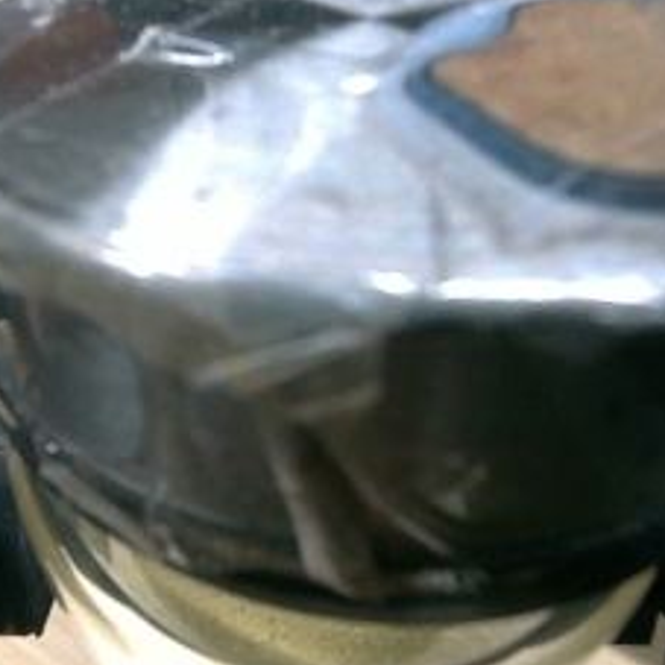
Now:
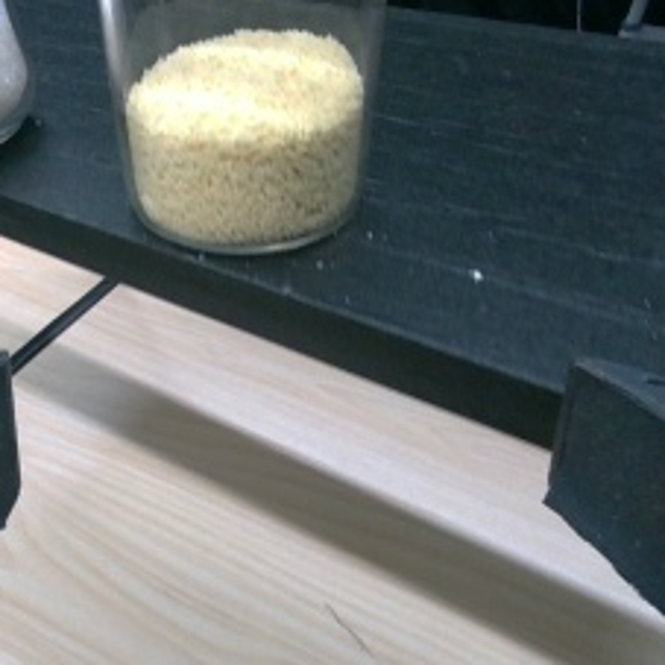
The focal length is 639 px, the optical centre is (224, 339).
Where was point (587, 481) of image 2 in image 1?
on the gripper
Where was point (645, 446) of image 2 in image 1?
on the gripper
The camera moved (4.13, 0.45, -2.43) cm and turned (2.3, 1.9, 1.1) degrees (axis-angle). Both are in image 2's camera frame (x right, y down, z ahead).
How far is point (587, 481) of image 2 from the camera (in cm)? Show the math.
In image 1: it moves with the camera, so can't triangulate
Depth by eye ≈ 8.7 cm
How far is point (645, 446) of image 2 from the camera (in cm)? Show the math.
In image 1: it moves with the camera, so can't triangulate
Depth by eye ≈ 7.6 cm
